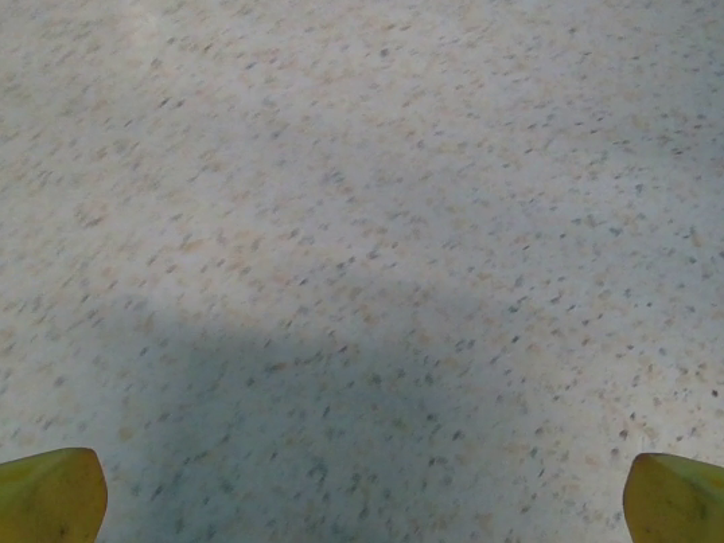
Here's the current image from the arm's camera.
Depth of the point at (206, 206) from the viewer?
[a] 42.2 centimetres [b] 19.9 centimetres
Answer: b
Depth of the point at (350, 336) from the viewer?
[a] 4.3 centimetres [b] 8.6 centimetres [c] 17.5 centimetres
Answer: c
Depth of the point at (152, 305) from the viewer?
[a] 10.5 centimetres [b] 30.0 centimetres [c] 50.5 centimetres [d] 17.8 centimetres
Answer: d
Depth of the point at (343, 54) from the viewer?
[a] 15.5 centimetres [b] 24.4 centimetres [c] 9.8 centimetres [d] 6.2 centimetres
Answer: b
